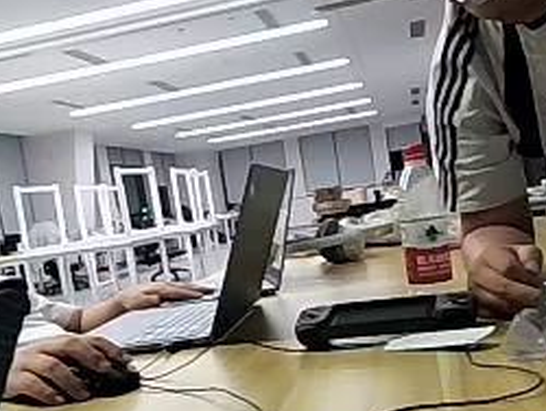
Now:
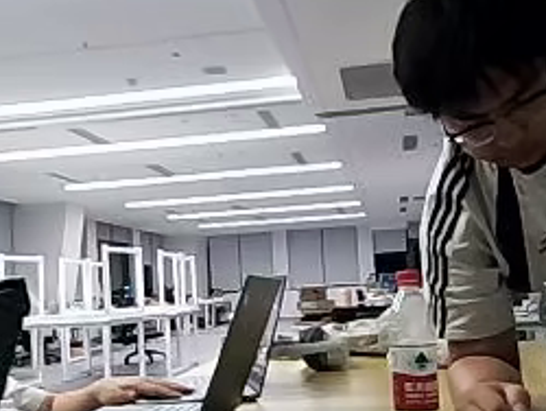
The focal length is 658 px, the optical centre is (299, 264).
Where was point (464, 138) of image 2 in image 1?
out of view
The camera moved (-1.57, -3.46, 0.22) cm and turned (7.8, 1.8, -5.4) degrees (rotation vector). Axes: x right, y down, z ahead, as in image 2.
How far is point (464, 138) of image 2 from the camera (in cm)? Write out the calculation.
In image 1: out of view, so can't triangulate
Estimated depth ≈ 89.5 cm
